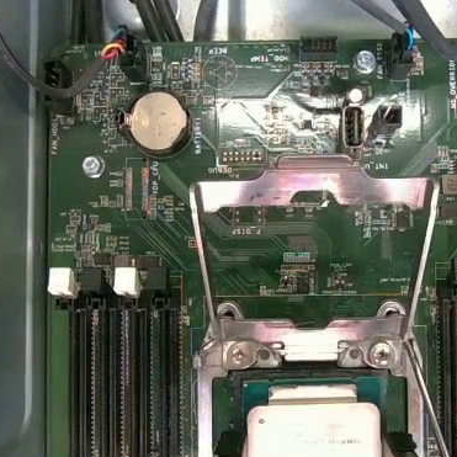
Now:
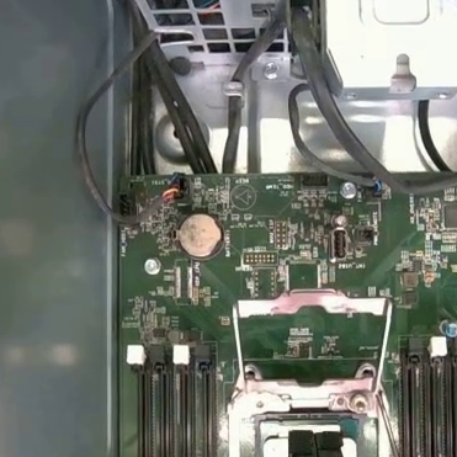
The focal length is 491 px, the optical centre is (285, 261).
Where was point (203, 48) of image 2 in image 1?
out of view
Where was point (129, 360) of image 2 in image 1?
[52, 288]
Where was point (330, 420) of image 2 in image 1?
[340, 380]
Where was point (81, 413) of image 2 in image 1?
out of view
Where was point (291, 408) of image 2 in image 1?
[284, 362]
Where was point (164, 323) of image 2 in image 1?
[109, 245]
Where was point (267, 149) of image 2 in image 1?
[255, 19]
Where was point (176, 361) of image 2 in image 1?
[119, 290]
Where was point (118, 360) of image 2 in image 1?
[46, 296]
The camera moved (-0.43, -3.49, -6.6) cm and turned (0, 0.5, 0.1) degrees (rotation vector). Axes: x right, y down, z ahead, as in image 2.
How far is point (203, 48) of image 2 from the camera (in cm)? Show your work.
Same point in image 1: out of view, so can't triangulate
Depth by eye ≈ 23.9 cm
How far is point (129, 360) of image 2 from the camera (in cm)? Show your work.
Same point in image 1: (52, 288)
Lens distortion: small
Corrected for the turn = (52, 288) rotated by (0, -0.5, -0.1) degrees = (47, 289)
Shift in x = 47 - 129 = -82 px
Pixels from centre = 47 - 285 = -238 px
Depth = (focal length * move right - pixels from centre * move ahead) / shift = (491 * (-0.43) - (-238) * (-6.6)) / (-82) = (-211.13 - 1570.8) / (-82) = -1781.93 / (-82) = 21.7 cm
